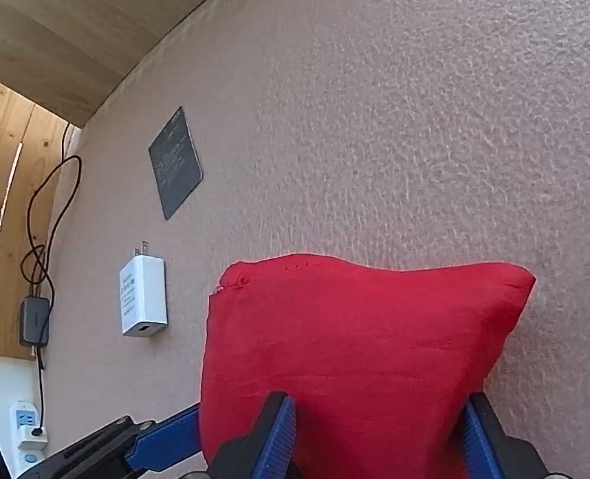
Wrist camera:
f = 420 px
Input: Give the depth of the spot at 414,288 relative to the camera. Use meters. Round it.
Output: I'd estimate 0.12 meters.
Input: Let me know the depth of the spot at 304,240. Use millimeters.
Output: Close to 194 millimeters.
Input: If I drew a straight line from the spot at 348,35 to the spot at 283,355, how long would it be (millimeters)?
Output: Looks like 170 millimeters.
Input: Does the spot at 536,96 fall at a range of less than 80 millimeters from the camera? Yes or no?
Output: No
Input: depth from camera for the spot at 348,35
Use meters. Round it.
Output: Roughly 0.21 meters.
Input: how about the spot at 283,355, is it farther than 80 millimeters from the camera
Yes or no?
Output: Yes
